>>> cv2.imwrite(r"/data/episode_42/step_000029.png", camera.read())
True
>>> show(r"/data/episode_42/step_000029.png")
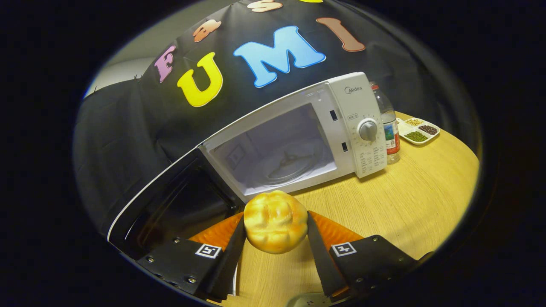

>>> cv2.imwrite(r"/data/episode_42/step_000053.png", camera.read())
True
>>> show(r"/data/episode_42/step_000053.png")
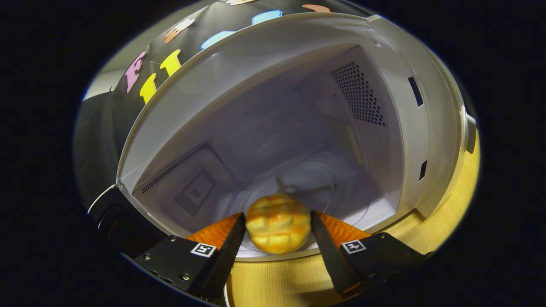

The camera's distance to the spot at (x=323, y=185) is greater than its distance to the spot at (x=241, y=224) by 88 mm.
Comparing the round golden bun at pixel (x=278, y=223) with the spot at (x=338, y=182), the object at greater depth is the spot at (x=338, y=182).
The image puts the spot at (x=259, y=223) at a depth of 112 mm.
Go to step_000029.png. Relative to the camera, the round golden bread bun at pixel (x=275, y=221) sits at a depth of 112 mm.
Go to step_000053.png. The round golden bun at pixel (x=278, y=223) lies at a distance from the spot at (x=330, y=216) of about 52 mm.
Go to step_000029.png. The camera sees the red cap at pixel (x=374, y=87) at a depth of 187 mm.
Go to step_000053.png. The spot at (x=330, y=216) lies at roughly 119 mm from the camera.
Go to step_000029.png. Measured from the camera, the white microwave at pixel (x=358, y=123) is 201 mm away.
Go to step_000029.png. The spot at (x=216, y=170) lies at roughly 303 mm from the camera.
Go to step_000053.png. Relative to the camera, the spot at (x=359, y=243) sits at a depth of 62 mm.
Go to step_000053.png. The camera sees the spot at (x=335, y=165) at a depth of 231 mm.
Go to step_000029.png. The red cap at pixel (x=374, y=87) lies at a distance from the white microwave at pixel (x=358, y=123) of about 107 mm.
